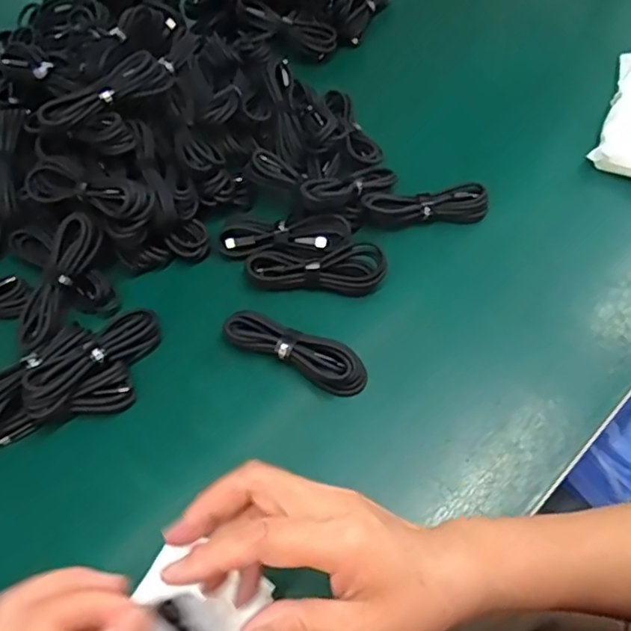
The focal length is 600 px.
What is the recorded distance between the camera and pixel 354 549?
0.880ft

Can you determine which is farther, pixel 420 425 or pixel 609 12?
pixel 609 12

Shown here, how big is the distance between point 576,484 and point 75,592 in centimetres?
102.2

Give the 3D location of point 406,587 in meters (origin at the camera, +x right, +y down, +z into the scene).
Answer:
(0.042, 0.125, 0.275)

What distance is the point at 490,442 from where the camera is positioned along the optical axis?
1.401ft

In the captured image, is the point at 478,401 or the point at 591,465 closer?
the point at 478,401

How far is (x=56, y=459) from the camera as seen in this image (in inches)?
16.66

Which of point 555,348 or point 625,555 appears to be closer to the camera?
point 625,555

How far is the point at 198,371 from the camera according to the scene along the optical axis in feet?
1.497

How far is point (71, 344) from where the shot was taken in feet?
1.463

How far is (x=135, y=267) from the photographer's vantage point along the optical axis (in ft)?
1.632

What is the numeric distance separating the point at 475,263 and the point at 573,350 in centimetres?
10.6

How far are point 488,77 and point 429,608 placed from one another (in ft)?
1.999

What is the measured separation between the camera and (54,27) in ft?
2.138

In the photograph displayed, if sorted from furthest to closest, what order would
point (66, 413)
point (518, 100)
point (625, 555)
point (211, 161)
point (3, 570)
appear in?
point (518, 100) → point (211, 161) → point (66, 413) → point (3, 570) → point (625, 555)

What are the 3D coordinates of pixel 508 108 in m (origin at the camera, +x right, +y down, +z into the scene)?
(0.223, -0.240, 0.692)

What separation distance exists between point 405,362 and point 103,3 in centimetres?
47.9

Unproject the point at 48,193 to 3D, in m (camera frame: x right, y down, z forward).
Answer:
(-0.218, -0.100, 0.488)

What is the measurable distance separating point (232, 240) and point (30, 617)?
32.4 cm

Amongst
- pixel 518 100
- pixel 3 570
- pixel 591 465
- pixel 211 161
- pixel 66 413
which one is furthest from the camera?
pixel 591 465

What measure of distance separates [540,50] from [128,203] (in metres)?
0.531

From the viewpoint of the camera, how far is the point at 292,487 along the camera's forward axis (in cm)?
29.2

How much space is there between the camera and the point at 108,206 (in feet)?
1.504
